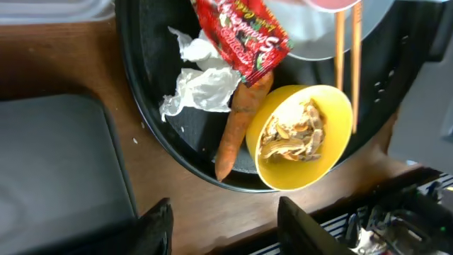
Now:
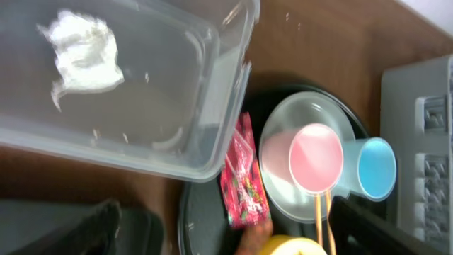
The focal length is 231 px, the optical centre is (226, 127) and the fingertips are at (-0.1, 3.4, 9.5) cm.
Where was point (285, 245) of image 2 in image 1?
[294, 95]
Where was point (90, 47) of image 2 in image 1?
out of view
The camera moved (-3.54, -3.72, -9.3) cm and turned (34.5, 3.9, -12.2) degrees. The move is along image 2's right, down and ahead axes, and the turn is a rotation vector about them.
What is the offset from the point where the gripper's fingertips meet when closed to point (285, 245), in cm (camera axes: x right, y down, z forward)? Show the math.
In image 1: (294, 95)
Lens distortion: small
With the camera's turn undone = (294, 95) rotated by (-34.5, -3.9, 12.2) degrees = (274, 257)
Shift in y = 257 − 245 = 12 px
Pixels from centre = 257 − 127 = 130 px
Depth = (focal length × move down − pixels from centre × move ahead) ÷ shift = (231 × (-3.72) − 130 × (-9.3)) ÷ 12 = (-859.32 − (-1209)) ÷ 12 = 349.68 ÷ 12 = 29.1 cm
Right of the camera = (x − centre x) × depth ÷ focal length = (285 − 226) × 29.1 ÷ 231 = 7.4 cm
Down from the camera = (y − centre y) × depth ÷ focal length = (245 − 127) × 29.1 ÷ 231 = 14.9 cm
From the fingertips = (right, down, depth) − fingertips = (7.4, 14.9, 29.1) − (-0.1, 3.4, 9.5) = (7.5, 11.5, 19.6) cm
If I closed now, would that point be between the fingertips? no
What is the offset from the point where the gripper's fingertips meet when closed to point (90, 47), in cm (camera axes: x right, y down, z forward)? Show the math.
In image 1: out of view, so can't triangulate
Depth ≈ 22.3 cm
Right of the camera ≈ -13.3 cm
Down from the camera ≈ -7.9 cm
From the fingertips = (right, down, depth) − fingertips = (-13.3, -7.9, 22.3) − (-0.1, 3.4, 9.5) = (-13.2, -11.3, 12.8) cm
If I closed now, would that point be between the fingertips? no
